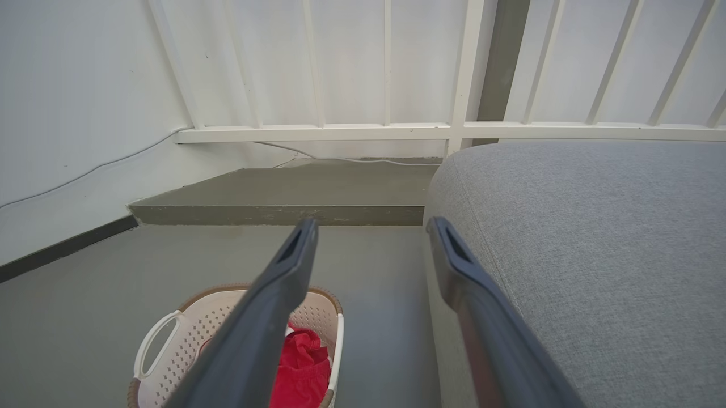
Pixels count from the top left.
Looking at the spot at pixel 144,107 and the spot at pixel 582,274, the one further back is the spot at pixel 144,107.
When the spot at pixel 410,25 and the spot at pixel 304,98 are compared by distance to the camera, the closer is the spot at pixel 410,25.
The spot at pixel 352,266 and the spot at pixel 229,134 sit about fifty-five centimetres from each other.
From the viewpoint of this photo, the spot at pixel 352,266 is seventy-one centimetres away.
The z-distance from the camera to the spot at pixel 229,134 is eighty-five centimetres.
